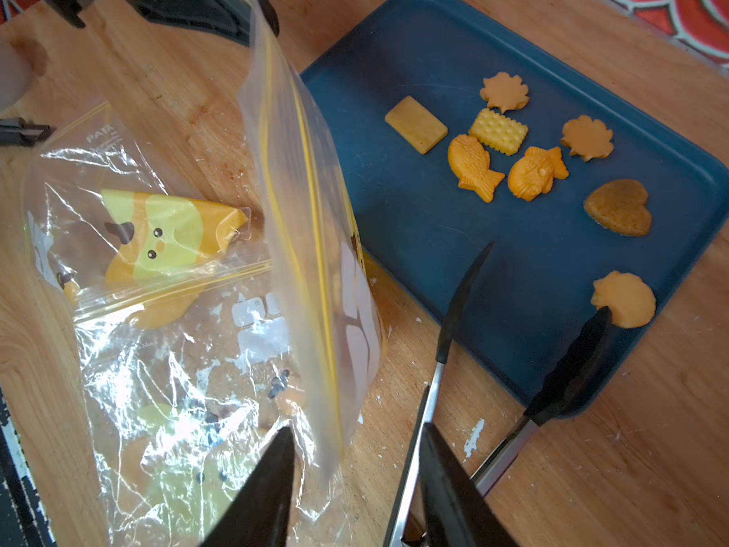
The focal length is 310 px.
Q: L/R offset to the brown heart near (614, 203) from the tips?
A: Close to 0.216 metres to the right.
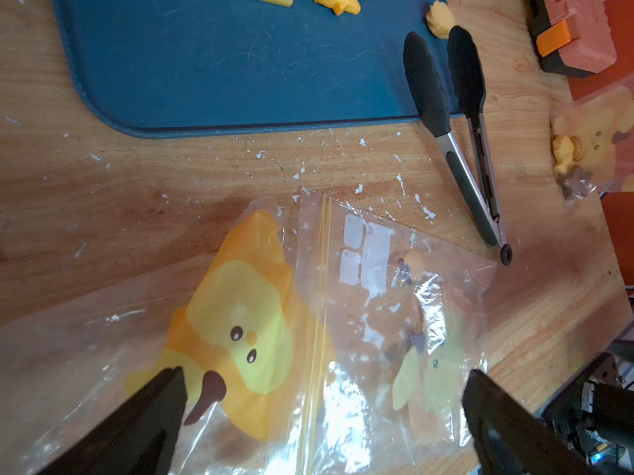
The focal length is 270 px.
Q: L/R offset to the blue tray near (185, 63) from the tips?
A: Close to 0.097 metres to the left.
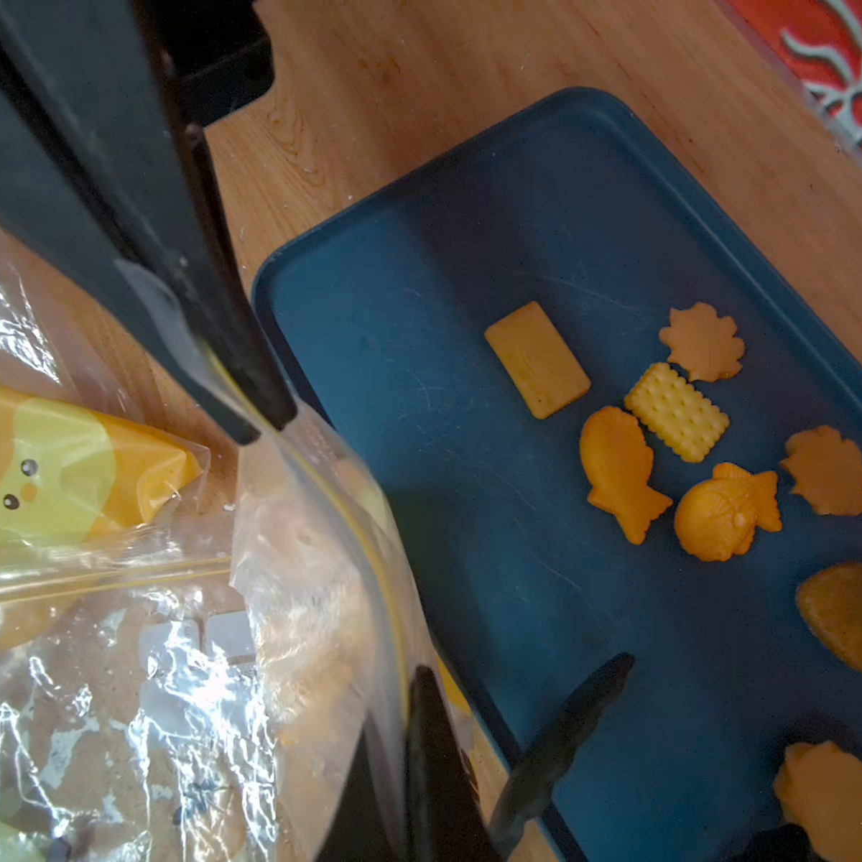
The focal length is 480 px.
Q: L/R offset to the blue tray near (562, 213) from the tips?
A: Close to 0.094 metres to the right.
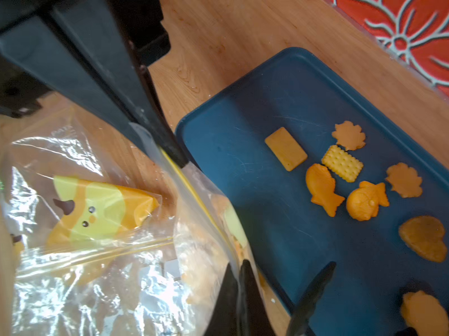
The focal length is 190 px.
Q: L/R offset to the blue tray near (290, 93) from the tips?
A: Close to 0.081 metres to the right.
